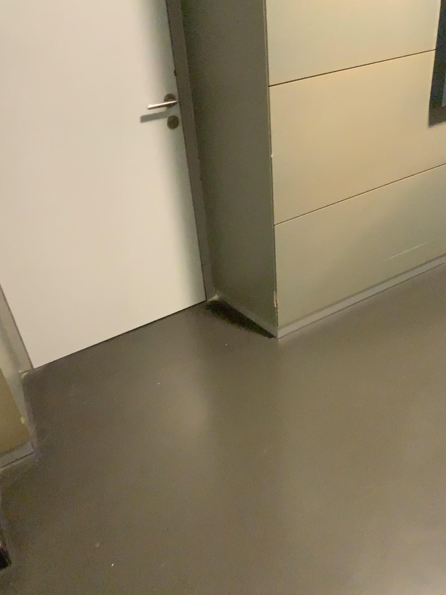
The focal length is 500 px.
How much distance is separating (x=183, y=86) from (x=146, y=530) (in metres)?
1.65

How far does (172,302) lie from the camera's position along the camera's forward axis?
248 cm

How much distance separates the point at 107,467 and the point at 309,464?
2.31 ft

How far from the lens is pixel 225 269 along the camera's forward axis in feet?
7.78

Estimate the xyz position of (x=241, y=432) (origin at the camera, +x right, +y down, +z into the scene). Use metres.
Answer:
(0.07, 0.52, 1.84)

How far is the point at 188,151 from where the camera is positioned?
2176 mm

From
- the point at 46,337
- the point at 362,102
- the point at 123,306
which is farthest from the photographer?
the point at 123,306

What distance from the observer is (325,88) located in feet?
5.92

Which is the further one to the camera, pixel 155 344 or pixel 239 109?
pixel 155 344

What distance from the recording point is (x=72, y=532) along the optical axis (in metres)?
1.55

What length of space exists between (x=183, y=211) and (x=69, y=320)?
0.72m

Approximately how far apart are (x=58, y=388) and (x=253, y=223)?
108cm

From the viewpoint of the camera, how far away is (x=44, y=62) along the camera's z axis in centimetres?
173

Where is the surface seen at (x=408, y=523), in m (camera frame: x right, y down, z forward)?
(0.56, 0.69, 1.48)

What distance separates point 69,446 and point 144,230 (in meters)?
0.96

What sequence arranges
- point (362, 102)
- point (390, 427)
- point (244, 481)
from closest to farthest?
point (244, 481) → point (390, 427) → point (362, 102)

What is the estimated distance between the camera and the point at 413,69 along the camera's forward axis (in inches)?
78.5

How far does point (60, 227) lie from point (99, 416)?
0.78 m

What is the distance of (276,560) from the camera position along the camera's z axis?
1412mm

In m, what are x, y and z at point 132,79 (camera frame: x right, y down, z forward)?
(-0.35, -0.82, 1.91)

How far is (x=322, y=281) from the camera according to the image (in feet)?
7.41

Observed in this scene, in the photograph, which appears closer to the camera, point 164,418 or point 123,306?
point 164,418

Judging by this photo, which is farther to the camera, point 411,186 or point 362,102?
point 411,186
